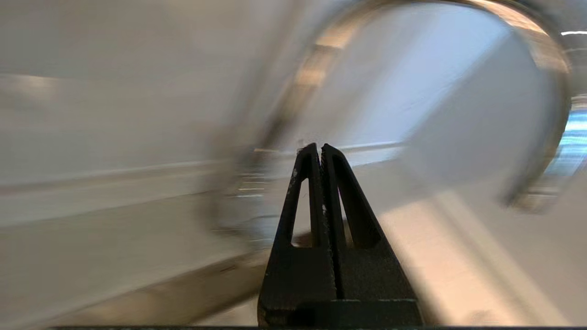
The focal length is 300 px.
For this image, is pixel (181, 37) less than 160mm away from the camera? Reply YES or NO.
NO.

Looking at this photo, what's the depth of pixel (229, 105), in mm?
325mm.

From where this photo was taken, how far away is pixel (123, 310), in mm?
289mm.

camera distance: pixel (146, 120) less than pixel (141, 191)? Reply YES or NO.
YES.

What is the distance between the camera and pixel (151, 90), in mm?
267mm.

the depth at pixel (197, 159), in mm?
362mm.

